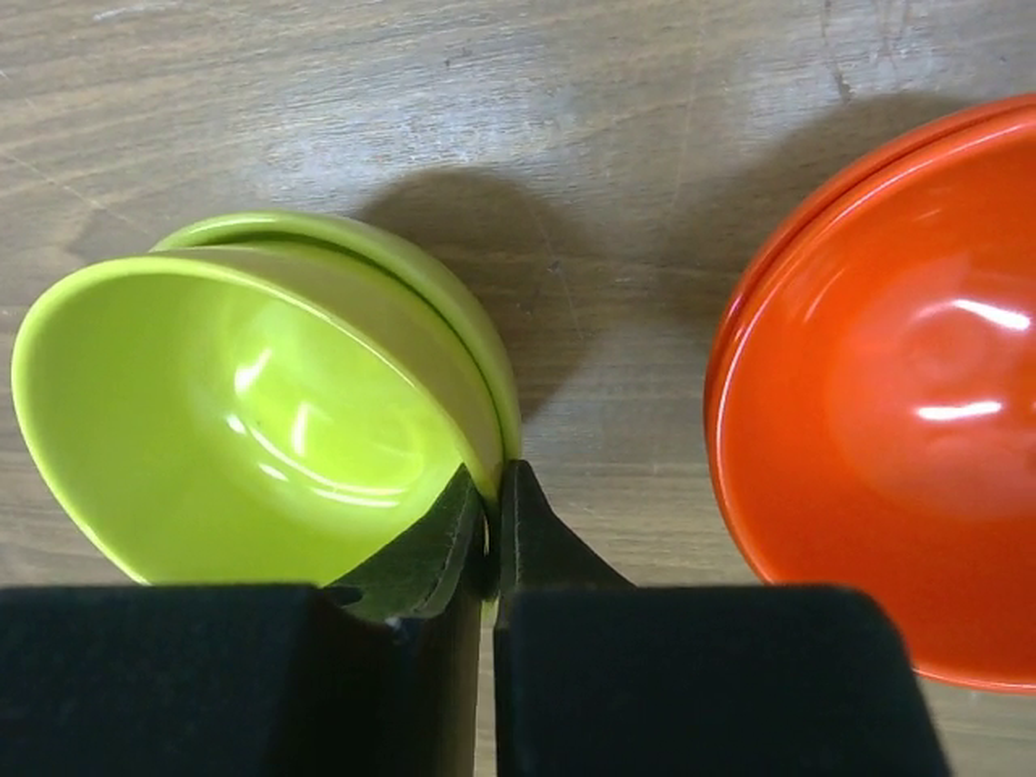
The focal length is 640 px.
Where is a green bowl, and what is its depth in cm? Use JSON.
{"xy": [243, 413], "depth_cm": 18.1}
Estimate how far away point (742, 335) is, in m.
0.114
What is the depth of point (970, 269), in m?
0.133
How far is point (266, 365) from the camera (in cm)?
17.5
